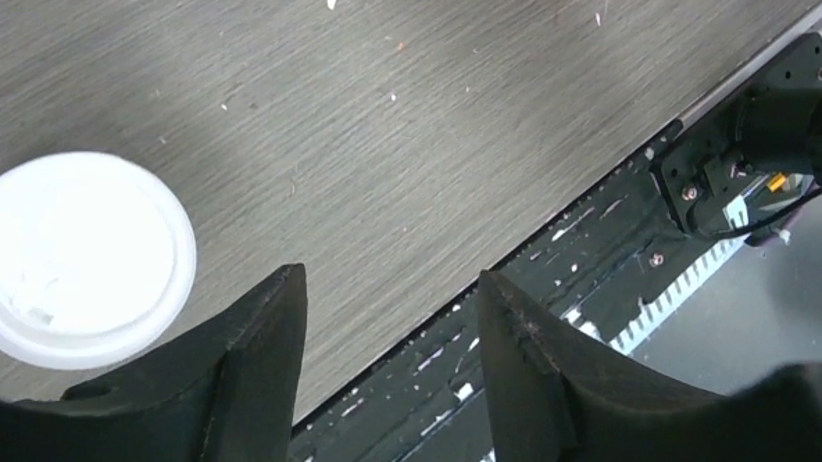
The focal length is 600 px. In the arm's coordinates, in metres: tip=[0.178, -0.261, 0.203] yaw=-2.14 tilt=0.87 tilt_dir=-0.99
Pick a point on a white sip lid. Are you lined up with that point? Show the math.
White sip lid: at (74, 239)
Spot straight below the gripper: (242, 206)
Gap right in the picture ~ -0.078 m
Gap up in the picture ~ -0.007 m
Picture right, in the arm's axes = (cos(yaw), sin(yaw)) = (cos(-2.14), sin(-2.14)) = (-0.539, -0.842)
Picture up, in the arm's axes = (-sin(yaw), cos(yaw)) = (0.842, -0.539)
Move = gap right * picture right + gap up * picture up = -0.078 * (-0.539, -0.842) + (-0.007) * (0.842, -0.539) = (0.036, 0.069) m
New position = tip + move = (0.178, -0.261) + (0.036, 0.069) = (0.214, -0.192) m
Length of the move = sqrt(0.036**2 + 0.069**2) = 0.078 m
Lined up (within 0.02 m)? 0.078 >= 0.02, so no
